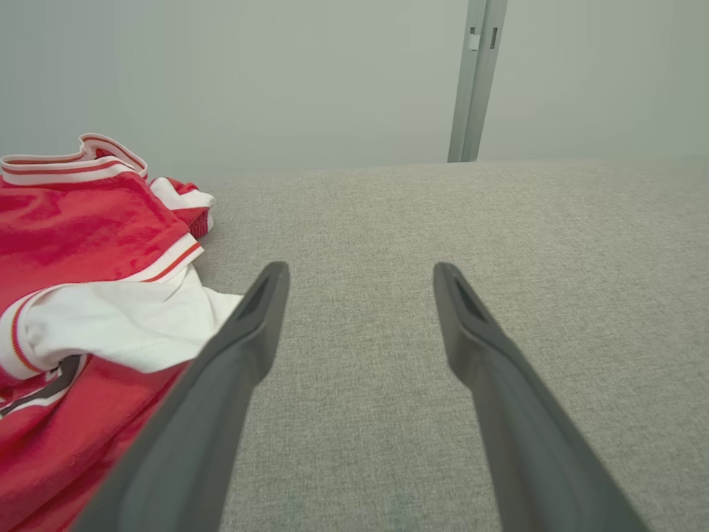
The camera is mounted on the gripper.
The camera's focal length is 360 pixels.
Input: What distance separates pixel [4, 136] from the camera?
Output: 56.5 cm
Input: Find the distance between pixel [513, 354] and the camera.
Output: 7.9 cm
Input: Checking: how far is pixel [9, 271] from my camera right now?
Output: 21.0 cm
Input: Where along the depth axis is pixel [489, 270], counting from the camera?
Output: 26.8 cm
